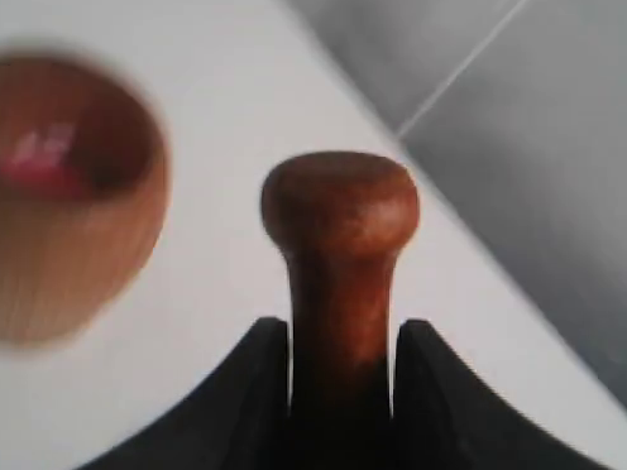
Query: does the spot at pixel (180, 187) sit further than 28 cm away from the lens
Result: yes
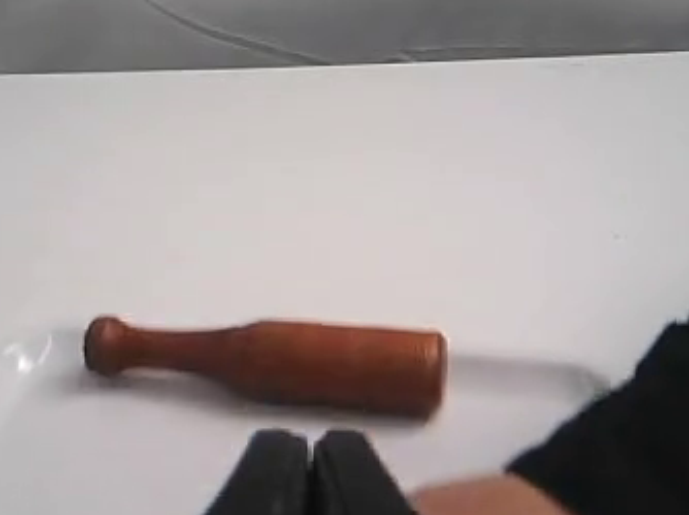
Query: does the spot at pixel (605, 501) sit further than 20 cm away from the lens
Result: yes
